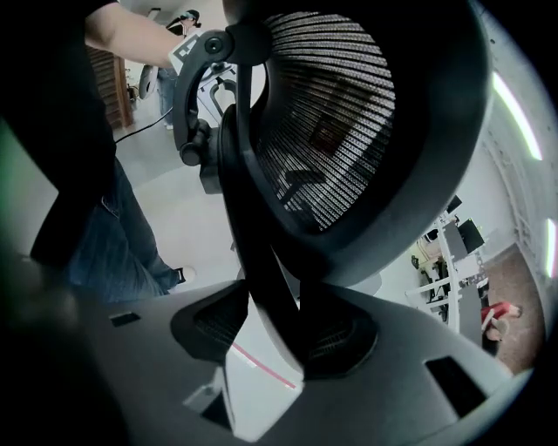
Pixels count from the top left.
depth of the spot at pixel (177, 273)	80.1 cm.
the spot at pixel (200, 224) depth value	108.4 cm.
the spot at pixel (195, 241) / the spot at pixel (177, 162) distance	79.6 cm.
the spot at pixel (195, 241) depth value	99.6 cm.
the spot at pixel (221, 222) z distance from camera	115.8 cm.
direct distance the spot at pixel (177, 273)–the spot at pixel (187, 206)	62.6 cm.
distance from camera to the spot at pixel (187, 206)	112.3 cm.
